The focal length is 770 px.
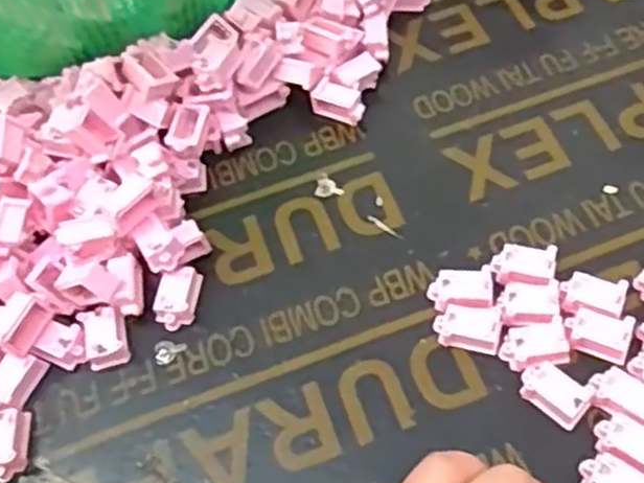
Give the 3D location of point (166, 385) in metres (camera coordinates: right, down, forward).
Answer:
(-0.072, 0.067, 0.361)

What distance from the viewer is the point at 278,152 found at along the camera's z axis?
42.3 centimetres

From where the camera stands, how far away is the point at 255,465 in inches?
13.24

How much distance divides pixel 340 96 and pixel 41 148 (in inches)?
6.18

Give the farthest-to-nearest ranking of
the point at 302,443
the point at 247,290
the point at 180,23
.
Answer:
the point at 180,23 > the point at 247,290 > the point at 302,443

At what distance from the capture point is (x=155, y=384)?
1.186ft

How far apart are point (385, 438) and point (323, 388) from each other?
0.119ft

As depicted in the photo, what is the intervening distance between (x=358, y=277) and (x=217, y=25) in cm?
16.1

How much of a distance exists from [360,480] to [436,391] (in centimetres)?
5.2

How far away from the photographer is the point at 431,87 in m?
0.43

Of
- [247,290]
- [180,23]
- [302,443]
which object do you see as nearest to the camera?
[302,443]

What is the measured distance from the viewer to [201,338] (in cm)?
37.1

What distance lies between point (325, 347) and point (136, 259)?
0.335 feet

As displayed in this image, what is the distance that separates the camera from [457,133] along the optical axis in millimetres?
417

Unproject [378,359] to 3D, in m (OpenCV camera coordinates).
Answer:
(0.027, 0.055, 0.356)

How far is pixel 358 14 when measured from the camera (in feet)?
1.45

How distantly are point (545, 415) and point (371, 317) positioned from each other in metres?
0.09

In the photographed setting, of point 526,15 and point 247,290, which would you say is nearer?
point 247,290

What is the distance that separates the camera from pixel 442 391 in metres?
0.34

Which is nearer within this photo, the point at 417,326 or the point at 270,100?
the point at 417,326

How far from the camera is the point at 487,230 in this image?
38.5 cm

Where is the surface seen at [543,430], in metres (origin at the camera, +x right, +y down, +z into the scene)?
(0.096, 0.082, 0.329)
